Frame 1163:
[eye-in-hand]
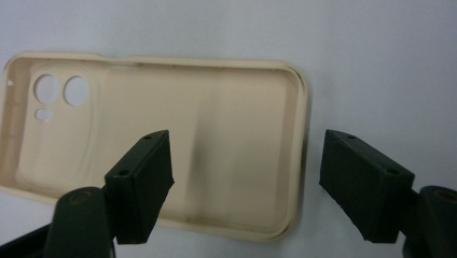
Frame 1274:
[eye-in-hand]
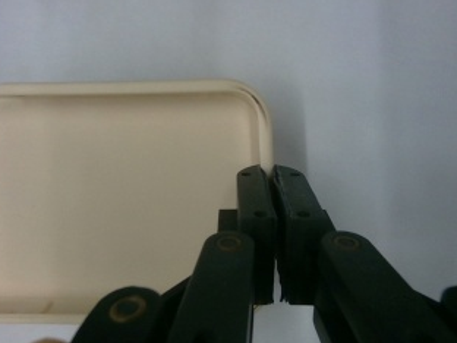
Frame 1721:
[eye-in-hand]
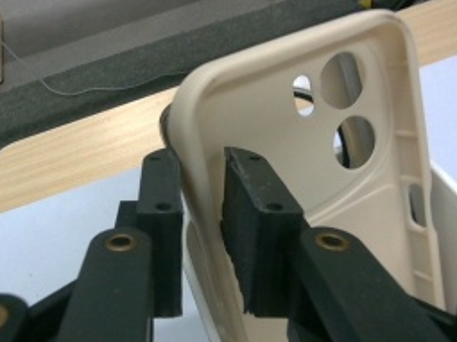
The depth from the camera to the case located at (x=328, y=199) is 12.4 cm.
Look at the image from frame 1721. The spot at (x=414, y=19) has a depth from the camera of 40.3 cm.
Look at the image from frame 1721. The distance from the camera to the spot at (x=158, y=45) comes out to 152.5 cm.
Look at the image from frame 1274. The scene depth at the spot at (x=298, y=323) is 12.6 cm.
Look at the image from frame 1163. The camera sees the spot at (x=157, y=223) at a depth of 12.1 cm.
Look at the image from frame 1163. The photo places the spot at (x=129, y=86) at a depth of 12.9 cm.
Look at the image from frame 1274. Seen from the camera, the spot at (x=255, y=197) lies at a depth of 8.5 cm.
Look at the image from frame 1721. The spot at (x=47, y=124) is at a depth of 130.0 cm.
